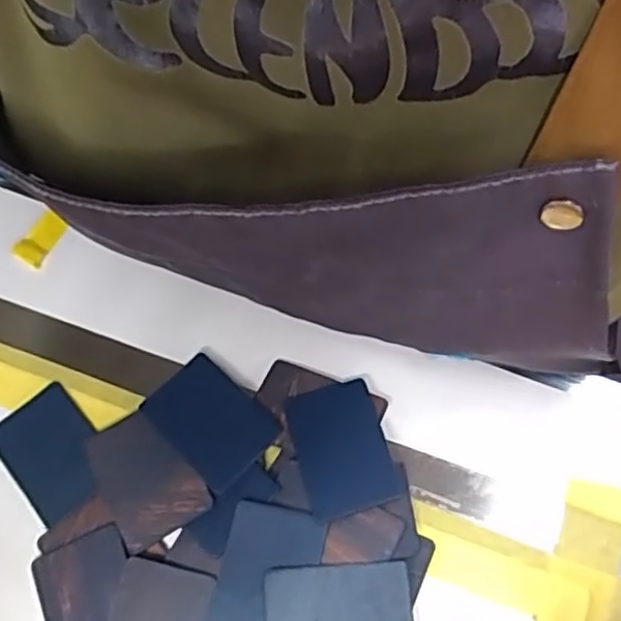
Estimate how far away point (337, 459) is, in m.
0.26
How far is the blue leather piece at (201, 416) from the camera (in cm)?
26.9
